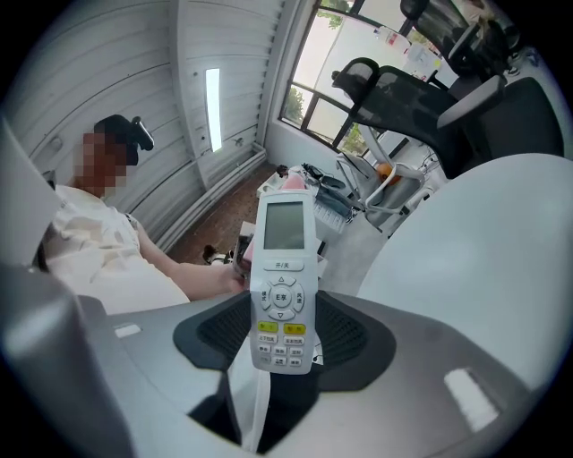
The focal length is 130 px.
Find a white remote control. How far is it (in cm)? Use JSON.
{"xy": [283, 269], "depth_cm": 9.6}
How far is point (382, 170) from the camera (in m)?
0.74
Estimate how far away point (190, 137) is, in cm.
134.9
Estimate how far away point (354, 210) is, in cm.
227.4
